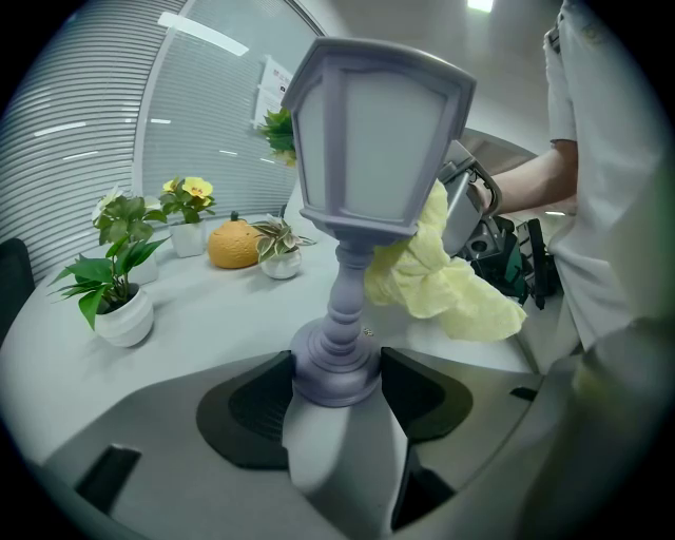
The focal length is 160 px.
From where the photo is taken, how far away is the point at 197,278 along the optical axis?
19.2 cm

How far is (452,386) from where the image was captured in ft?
0.143

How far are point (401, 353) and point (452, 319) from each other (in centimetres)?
4.4

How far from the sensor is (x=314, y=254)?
13.38 inches

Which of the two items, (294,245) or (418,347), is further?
(294,245)

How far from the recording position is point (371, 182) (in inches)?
1.75

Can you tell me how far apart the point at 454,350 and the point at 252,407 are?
18.1 centimetres

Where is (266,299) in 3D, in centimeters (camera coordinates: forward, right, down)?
(18.0, -8.7, 3.4)

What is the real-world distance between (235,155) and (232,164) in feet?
0.160

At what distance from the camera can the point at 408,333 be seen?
156mm

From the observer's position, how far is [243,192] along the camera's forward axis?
2.416 ft

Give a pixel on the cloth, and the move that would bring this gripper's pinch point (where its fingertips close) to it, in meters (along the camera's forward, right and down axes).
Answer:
(438, 280), offset (-0.028, 0.049, -0.048)

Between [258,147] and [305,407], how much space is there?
3.590 ft

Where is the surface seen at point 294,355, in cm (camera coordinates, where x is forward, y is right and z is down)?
(10.1, -3.1, 6.0)

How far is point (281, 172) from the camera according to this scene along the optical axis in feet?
3.033

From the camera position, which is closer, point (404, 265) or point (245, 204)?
point (404, 265)

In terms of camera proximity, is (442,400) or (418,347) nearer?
(442,400)

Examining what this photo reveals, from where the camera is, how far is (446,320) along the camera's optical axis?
0.094 metres
